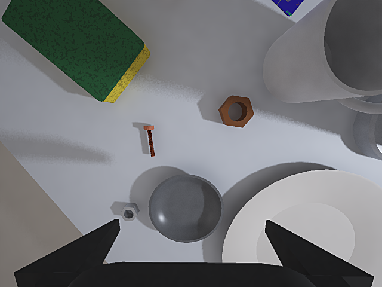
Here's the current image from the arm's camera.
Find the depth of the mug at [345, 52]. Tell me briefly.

The scene depth at the mug at [345, 52] is 15.7 cm.

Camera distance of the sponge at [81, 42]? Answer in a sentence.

By my estimate, the sponge at [81, 42] is 14.7 cm from the camera.

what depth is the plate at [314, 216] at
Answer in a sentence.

The distance from the camera to the plate at [314, 216] is 20.9 cm.

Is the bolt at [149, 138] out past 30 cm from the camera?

No.

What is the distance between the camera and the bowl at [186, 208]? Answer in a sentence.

The distance between the lens and the bowl at [186, 208] is 20.7 cm.

